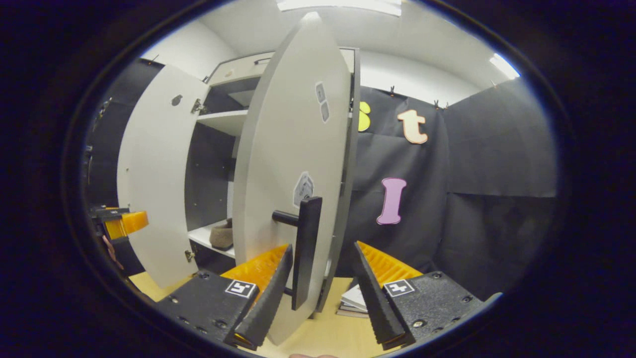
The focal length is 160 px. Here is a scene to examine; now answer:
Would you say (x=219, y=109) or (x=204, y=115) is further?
(x=219, y=109)

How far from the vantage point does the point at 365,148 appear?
0.792 metres

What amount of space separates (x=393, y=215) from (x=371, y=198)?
6.37 inches

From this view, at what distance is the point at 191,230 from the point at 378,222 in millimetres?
870

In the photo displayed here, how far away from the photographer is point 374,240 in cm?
79.4

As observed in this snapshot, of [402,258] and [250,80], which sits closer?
[250,80]

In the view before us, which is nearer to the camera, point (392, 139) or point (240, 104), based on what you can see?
point (240, 104)

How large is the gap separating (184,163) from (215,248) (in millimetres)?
320

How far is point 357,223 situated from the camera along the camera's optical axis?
31.95 inches

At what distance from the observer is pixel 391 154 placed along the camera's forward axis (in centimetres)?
75.8

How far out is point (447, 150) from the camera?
2.192 ft

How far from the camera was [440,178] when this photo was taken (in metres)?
0.693

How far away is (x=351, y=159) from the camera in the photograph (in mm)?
291

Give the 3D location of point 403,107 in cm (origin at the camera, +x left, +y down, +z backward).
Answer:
(-48.6, -49.8, -73.3)

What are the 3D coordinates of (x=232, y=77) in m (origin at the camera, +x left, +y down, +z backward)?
(0.284, -0.387, -0.344)

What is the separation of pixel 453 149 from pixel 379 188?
51.8cm

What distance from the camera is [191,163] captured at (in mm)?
406
